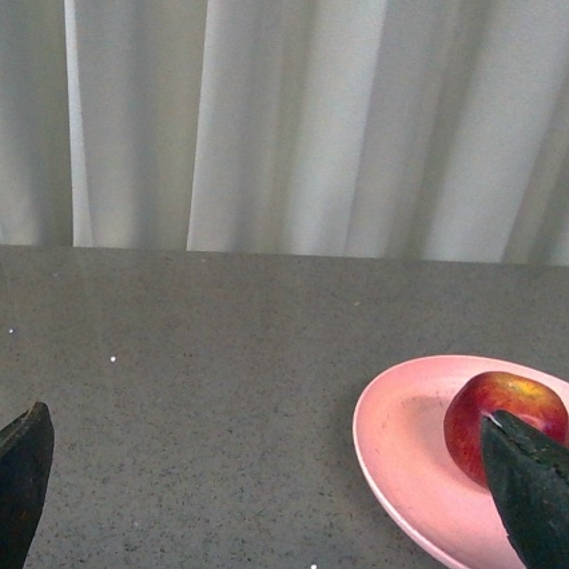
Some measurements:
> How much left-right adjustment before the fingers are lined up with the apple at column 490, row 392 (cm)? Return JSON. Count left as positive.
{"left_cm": -18.0}
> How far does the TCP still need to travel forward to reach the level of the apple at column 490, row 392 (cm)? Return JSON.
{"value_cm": 20.7}
